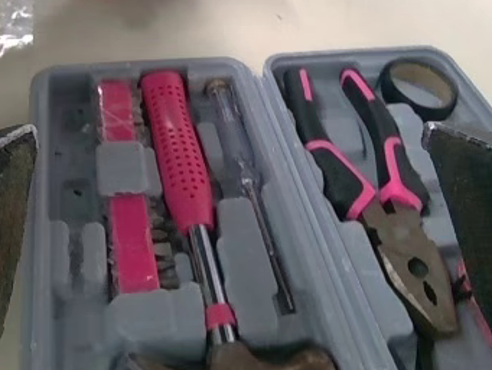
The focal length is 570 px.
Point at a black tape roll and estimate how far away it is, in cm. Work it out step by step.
Location: (406, 71)
Endpoints: (382, 69), (455, 105)
Size in the image = sqrt((455 - 382)^2 + (105 - 69)^2) = 81 px
True size: about 4.4 cm
Distance = focal length * true size / size in the image = 570 * 4.4 / 81 = 31.0 cm
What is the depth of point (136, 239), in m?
0.24
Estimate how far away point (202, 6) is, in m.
0.40
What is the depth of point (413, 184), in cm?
26.8
